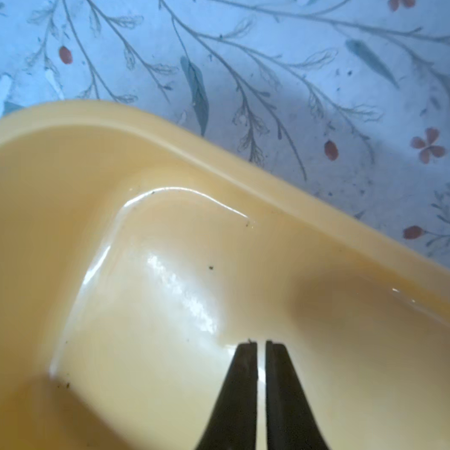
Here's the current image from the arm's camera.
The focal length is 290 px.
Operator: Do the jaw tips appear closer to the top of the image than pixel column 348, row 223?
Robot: No
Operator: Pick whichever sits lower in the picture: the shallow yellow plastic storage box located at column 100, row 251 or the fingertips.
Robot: The fingertips
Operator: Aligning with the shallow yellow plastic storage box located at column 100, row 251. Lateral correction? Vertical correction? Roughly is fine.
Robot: 3 inches to the left, then 0 inches up
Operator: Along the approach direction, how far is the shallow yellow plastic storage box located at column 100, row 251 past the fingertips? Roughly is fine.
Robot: Approximately 2 inches
